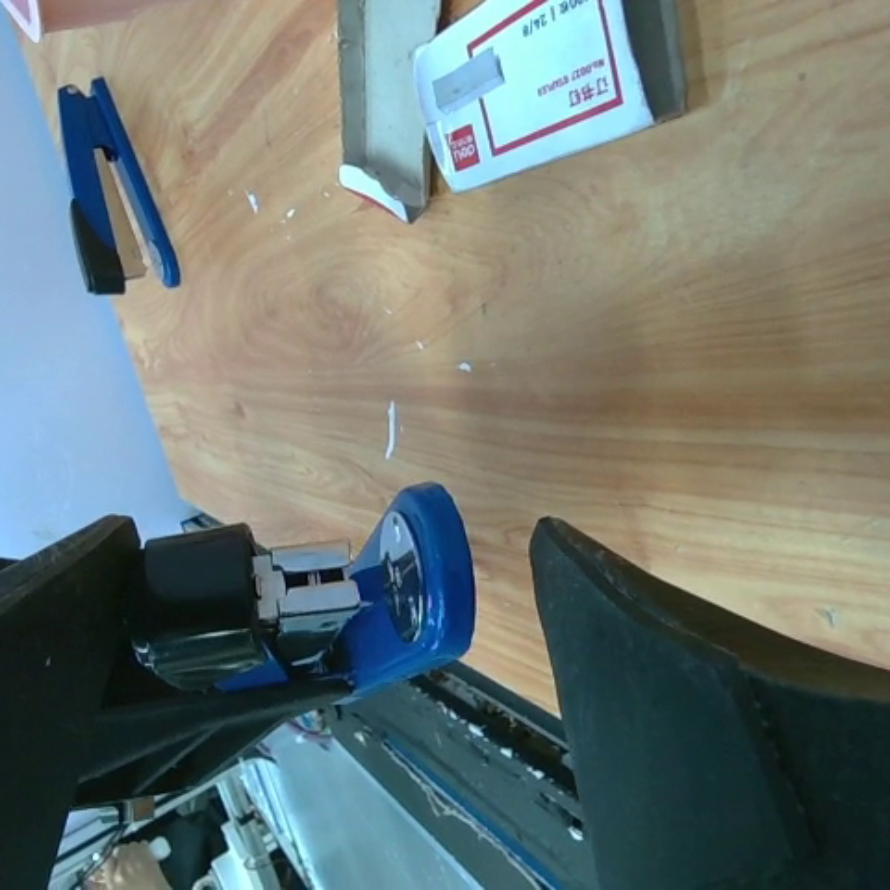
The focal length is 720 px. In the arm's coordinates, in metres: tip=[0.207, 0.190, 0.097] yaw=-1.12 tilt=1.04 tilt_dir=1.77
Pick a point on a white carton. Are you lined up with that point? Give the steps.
White carton: pixel (531, 82)
Where the gripper would land if lowered straight down: (398, 507)
Error right in the picture ≈ -0.036 m, after correcting for the viewing angle (in raw pixels, the point is right of the landing spot)
Error up in the picture ≈ 0.072 m
Picture right, in the arm's axes = (cos(yaw), sin(yaw)) = (cos(-1.12), sin(-1.12)) = (0.436, -0.900)
Picture up, in the arm's axes = (-sin(yaw), cos(yaw)) = (0.900, 0.436)
Move = error right × picture right + error up × picture up = -0.036 × (0.436, -0.900) + 0.072 × (0.900, 0.436) = (0.049, 0.064) m
New position = tip + move = (0.207, 0.190) + (0.049, 0.064) = (0.256, 0.254) m
Distance to move = √(0.049² + 0.064²) = 0.081 m
Lined up (within 0.02 m)? 0.081 ≥ 0.02, so no
